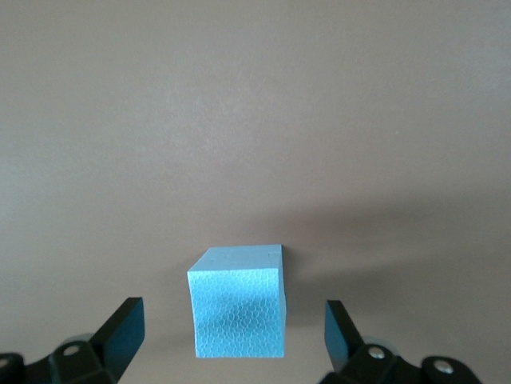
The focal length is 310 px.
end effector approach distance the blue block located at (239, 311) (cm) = 2.8
